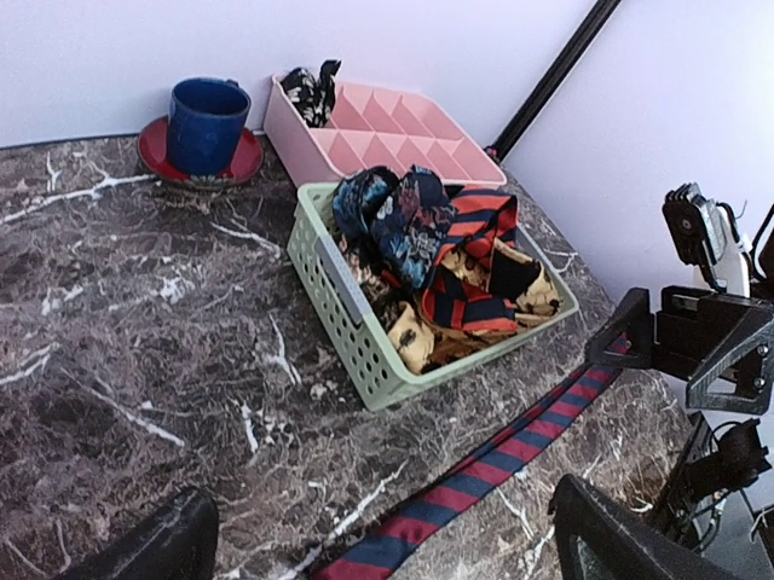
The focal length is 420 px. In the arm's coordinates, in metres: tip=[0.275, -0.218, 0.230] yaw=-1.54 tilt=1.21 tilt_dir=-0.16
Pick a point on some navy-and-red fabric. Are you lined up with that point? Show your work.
Navy-and-red fabric: at (490, 465)
Spot straight below the gripper: (251, 563)
Gap right in the picture ≈ 0.207 m
Gap up in the picture ≈ 0.099 m
Picture right, in the arm's axes = (cos(yaw), sin(yaw)) = (cos(-1.54), sin(-1.54)) = (0.031, -1.000)
Picture up, in the arm's axes = (-sin(yaw), cos(yaw)) = (1.000, 0.031)
Move = gap right × picture right + gap up × picture up = 0.207 × (0.031, -1.000) + 0.099 × (1.000, 0.031) = (0.105, -0.204) m
Target = tip + move = (0.275, -0.218) + (0.105, -0.204) = (0.380, -0.422) m
Distance to move = √(0.105² + (-0.204)²) = 0.229 m
Lined up (within 0.02 m)? 0.229 ≥ 0.02, so no
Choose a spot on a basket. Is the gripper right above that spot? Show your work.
Basket: at (382, 380)
Spot straight below the gripper: (251, 563)
Gap right in the picture ≈ 0.075 m
Gap up in the picture ≈ 0.143 m
Picture right, in the arm's axes = (cos(yaw), sin(yaw)) = (cos(-1.54), sin(-1.54)) = (0.031, -1.000)
Picture up, in the arm's axes = (-sin(yaw), cos(yaw)) = (1.000, 0.031)
Move = gap right × picture right + gap up × picture up = 0.075 × (0.031, -1.000) + 0.143 × (1.000, 0.031) = (0.145, -0.071) m
Target = tip + move = (0.275, -0.218) + (0.145, -0.071) = (0.420, -0.289) m
Distance to move = √(0.145² + (-0.071)²) = 0.161 m
Lined up (within 0.02 m)? 0.161 ≥ 0.02, so no
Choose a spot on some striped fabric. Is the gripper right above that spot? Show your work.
Striped fabric: at (455, 305)
Spot straight below the gripper: (251, 563)
Gap right in the picture ≈ 0.138 m
Gap up in the picture ≈ 0.221 m
Picture right, in the arm's axes = (cos(yaw), sin(yaw)) = (cos(-1.54), sin(-1.54)) = (0.031, -1.000)
Picture up, in the arm's axes = (-sin(yaw), cos(yaw)) = (1.000, 0.031)
Move = gap right × picture right + gap up × picture up = 0.138 × (0.031, -1.000) + 0.221 × (1.000, 0.031) = (0.225, -0.131) m
Target = tip + move = (0.275, -0.218) + (0.225, -0.131) = (0.500, -0.349) m
Distance to move = √(0.225² + (-0.131)²) = 0.260 m
Lined up (within 0.02 m)? 0.260 ≥ 0.02, so no
